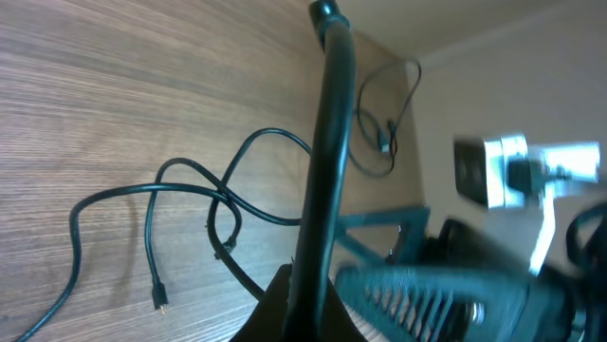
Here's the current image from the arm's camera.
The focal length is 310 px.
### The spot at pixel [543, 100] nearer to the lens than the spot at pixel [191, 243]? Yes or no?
No.

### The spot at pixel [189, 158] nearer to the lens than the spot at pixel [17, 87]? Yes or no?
No.

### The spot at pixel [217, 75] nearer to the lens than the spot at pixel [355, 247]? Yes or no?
No.

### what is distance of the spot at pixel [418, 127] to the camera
84.5 centimeters, roughly.

